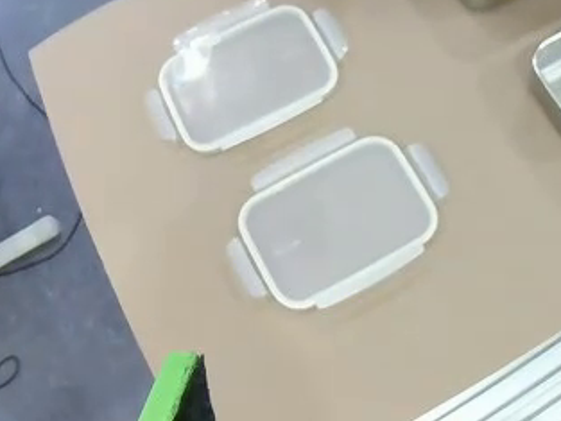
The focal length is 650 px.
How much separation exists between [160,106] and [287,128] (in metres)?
0.149

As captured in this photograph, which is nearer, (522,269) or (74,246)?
(522,269)

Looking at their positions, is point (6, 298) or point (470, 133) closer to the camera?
point (470, 133)

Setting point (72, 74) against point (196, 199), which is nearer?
point (196, 199)

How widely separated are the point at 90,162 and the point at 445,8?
44.5 cm

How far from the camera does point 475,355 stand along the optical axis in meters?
0.610

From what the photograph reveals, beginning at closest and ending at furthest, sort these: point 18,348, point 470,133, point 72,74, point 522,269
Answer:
point 522,269 < point 470,133 < point 72,74 < point 18,348

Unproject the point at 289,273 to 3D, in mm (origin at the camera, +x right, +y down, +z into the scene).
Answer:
(8, 64, 659)

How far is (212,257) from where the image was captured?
0.674m

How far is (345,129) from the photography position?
0.690 m

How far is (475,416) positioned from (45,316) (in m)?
1.249

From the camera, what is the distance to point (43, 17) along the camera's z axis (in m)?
1.879

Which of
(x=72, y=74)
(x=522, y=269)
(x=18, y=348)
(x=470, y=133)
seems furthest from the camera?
(x=18, y=348)

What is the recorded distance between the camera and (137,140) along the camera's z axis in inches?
28.37

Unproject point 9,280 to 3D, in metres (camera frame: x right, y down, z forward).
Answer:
(-0.745, 0.192, 1.677)

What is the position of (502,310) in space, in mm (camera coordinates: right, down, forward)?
(220, 102, 618)

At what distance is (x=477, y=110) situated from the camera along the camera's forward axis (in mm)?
676

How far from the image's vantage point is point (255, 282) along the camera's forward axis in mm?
662

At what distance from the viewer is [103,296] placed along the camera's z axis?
5.345 ft

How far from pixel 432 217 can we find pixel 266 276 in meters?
0.180

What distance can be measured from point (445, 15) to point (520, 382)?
17.63 inches

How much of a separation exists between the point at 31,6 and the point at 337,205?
162.6cm

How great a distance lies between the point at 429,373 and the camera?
2.013 ft
